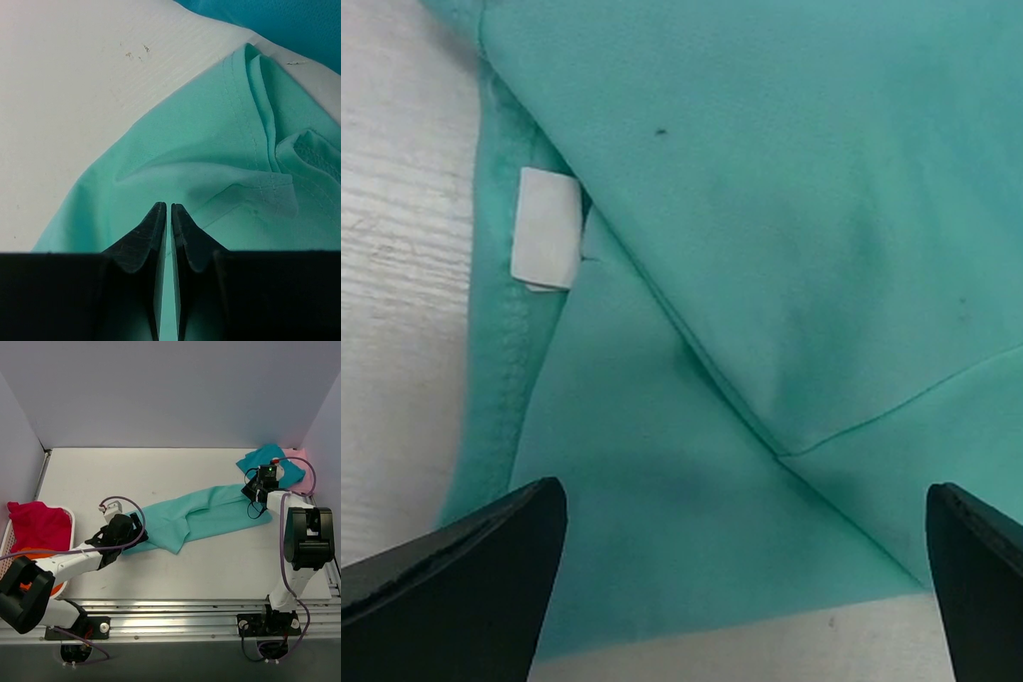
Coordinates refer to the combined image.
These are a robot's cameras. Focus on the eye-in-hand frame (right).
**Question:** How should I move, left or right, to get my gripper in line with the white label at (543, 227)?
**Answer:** Left, that's it.

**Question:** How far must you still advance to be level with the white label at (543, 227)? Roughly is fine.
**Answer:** Roughly 2 inches ahead of the tips.

